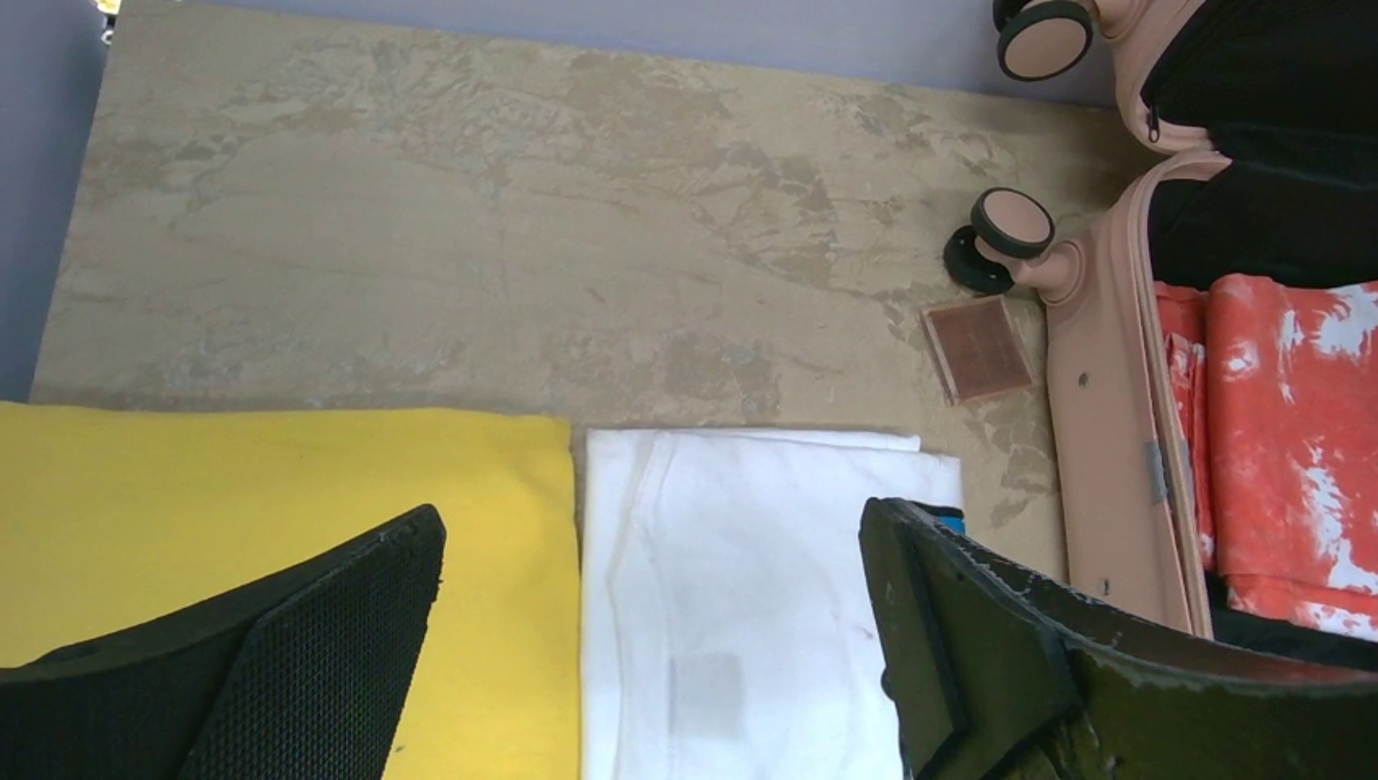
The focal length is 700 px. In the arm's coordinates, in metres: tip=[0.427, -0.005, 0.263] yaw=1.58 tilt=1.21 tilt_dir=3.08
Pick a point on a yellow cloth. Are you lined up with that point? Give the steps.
Yellow cloth: at (246, 506)
Where the gripper would land, going straight down: (593, 595)
Error right in the picture ≈ -0.168 m
Error up in the picture ≈ 0.035 m
Picture right, in the arm's axes = (cos(yaw), sin(yaw)) = (cos(1.58), sin(1.58)) = (-0.009, 1.000)
Picture up, in the arm's axes = (-sin(yaw), cos(yaw)) = (-1.000, -0.009)
Move = error right × picture right + error up × picture up = -0.168 × (-0.009, 1.000) + 0.035 × (-1.000, -0.009) = (-0.033, -0.168) m
New position = tip + move = (0.427, -0.005) + (-0.033, -0.168) = (0.394, -0.173) m
Distance to move = √((-0.033)² + (-0.168)²) = 0.171 m
Lined up (within 0.02 m)? 0.171 ≥ 0.02, so no
